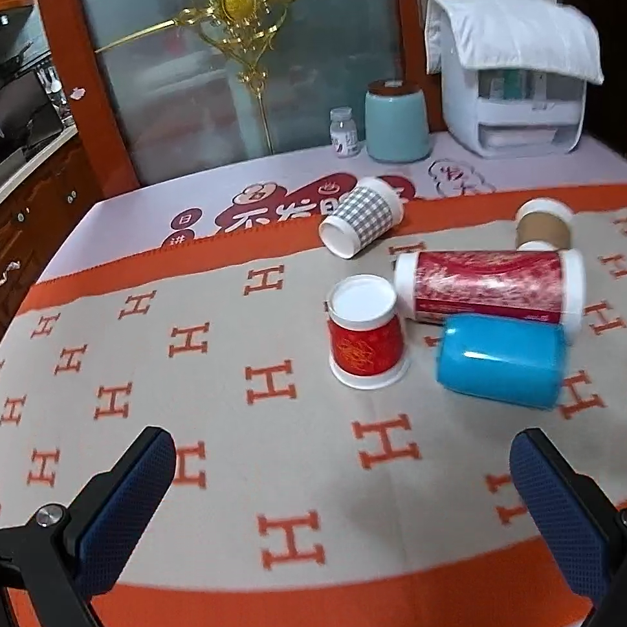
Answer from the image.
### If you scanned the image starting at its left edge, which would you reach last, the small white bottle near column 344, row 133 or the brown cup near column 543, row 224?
The brown cup

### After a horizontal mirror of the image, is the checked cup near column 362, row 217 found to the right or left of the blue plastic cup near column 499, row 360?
Right

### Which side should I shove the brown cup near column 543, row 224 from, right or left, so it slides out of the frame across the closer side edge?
Left

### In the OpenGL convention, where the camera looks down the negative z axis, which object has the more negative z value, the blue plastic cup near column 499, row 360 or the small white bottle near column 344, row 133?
The small white bottle

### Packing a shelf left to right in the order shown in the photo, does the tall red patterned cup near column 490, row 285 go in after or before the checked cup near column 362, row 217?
After

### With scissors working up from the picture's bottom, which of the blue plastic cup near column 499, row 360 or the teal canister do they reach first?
The blue plastic cup

